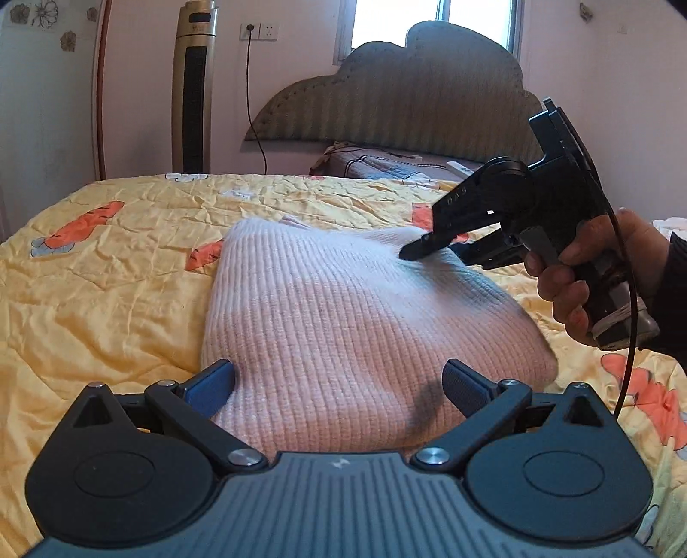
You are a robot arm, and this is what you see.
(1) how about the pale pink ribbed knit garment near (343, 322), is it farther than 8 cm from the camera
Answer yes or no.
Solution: Yes
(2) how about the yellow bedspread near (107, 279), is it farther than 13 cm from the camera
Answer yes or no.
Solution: Yes
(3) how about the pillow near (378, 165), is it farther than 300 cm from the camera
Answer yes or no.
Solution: No
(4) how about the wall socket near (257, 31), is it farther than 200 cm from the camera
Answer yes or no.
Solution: No
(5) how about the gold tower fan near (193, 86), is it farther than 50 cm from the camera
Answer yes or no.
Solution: Yes
